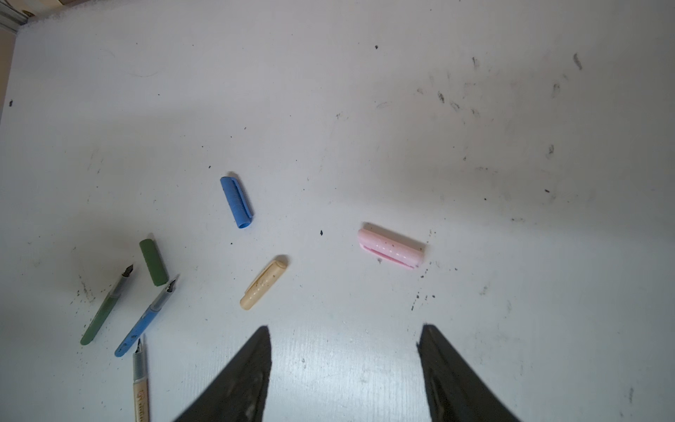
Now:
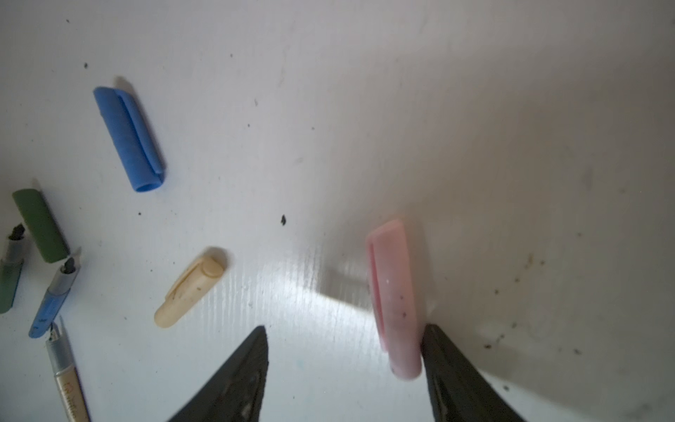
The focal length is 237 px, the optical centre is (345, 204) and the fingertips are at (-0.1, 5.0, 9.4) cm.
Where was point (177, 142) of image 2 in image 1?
[262, 200]
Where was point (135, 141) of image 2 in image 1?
[240, 201]
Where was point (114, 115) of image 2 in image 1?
[230, 189]
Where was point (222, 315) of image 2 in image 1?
[283, 295]
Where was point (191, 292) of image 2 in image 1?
[269, 279]
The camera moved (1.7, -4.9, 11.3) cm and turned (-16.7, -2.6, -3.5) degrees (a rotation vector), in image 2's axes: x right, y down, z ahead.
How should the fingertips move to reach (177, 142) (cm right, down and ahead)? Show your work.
Match in image 1: (262, 200)
Lens distortion: small
With the camera's turn undone = (262, 200) rotated by (16.7, 2.6, 3.5) degrees = (273, 124)
Disparity in x = 273 − 177 = 96 px
Pixels from centre = 273 − 345 = -72 px
Depth = (focal length × move right − pixels from centre × move ahead) / disparity = (237 × 1.7 − (-72) × 11.3) / 96 = (402.9 − (-813.6)) / 96 = 1216.5 / 96 = 12.7 cm
Right of the camera ≈ -9.1 cm
Down from the camera ≈ -3.1 cm
Offset = (right, down, depth) − fingertips = (-9.1, -3.1, 12.7) − (-0.1, 5.0, 9.4) = (-9.0, -8.1, 3.3) cm
If I closed now, would that point be between the fingertips? no
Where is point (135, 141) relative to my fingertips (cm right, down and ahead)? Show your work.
Match in image 1: (240, 201)
Lens distortion: small
With the camera's turn undone = (240, 201) rotated by (16.7, 2.6, 3.5) degrees = (250, 124)
Disparity in x = 250 − 135 = 115 px
Pixels from centre = 250 − 345 = -95 px
Depth = (focal length × move right − pixels from centre × move ahead) / disparity = (237 × 1.7 − (-95) × 11.3) / 115 = (402.9 − (-1073.5)) / 115 = 1476.4 / 115 = 12.8 cm
Right of the camera ≈ -11.4 cm
Down from the camera ≈ -3.2 cm
Offset = (right, down, depth) − fingertips = (-11.4, -3.2, 12.8) − (-0.1, 5.0, 9.4) = (-11.3, -8.2, 3.4) cm
If I closed now, would that point be between the fingertips? no
